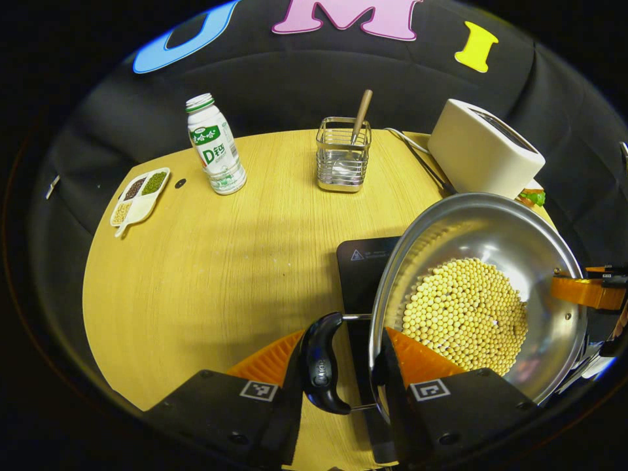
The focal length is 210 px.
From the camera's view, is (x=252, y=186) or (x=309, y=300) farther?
(x=252, y=186)

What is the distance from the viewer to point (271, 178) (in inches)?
14.36

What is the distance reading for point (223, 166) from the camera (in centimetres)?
29.6

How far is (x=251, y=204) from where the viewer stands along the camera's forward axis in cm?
33.3

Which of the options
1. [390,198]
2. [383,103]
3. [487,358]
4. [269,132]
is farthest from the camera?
[269,132]

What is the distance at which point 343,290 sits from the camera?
193mm

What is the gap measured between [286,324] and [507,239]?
29.5 cm

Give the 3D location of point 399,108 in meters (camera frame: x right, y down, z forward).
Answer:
(0.202, -0.368, 0.406)

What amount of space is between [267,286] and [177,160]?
0.469m

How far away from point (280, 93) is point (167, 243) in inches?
17.16

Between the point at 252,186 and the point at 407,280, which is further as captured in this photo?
the point at 252,186

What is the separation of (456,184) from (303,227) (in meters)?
0.287

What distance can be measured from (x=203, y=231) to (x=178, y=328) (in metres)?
0.175

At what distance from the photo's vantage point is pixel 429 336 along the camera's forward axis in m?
0.152

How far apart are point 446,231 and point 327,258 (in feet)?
0.495

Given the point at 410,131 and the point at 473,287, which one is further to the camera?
the point at 410,131

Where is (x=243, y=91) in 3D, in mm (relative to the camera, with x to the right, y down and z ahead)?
(-186, -390, 368)

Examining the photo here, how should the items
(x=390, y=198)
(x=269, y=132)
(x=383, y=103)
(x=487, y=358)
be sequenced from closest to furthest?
(x=487, y=358) < (x=390, y=198) < (x=383, y=103) < (x=269, y=132)

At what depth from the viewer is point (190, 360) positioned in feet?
0.639

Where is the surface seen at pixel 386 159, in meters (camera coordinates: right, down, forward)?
(0.142, -0.176, 0.381)

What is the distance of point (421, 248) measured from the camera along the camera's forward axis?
0.175 meters

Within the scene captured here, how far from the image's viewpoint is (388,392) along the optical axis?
6.9 cm

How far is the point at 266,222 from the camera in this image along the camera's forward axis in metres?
0.310
